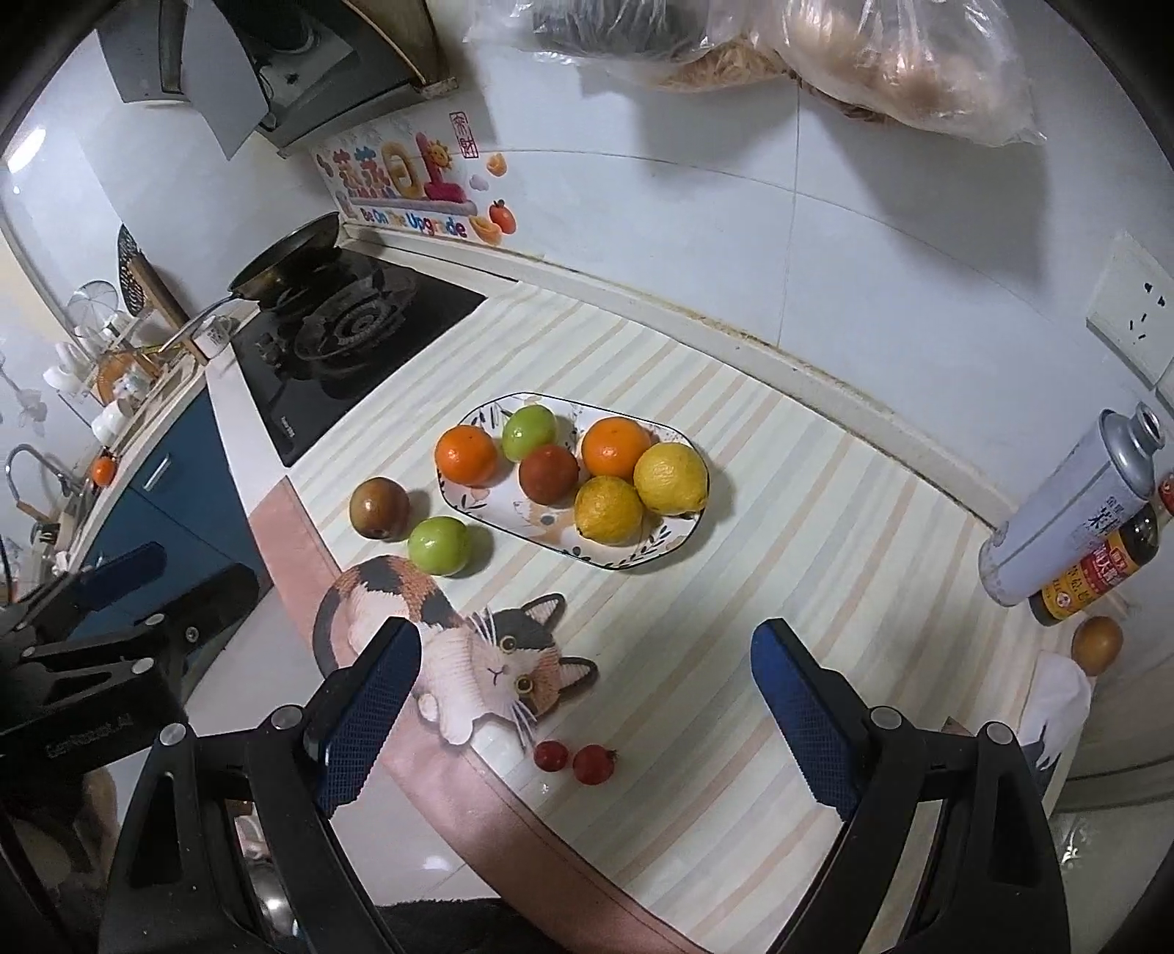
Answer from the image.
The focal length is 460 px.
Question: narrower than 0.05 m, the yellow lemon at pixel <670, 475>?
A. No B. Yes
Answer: A

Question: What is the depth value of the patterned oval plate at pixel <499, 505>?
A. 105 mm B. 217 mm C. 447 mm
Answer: C

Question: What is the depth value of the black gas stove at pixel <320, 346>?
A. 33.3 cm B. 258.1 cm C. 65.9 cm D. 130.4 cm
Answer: C

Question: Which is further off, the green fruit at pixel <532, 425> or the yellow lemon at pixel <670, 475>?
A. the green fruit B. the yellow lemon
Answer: A

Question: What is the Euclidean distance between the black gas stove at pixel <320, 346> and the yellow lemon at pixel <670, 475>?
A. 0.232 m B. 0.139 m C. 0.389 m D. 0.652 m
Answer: D

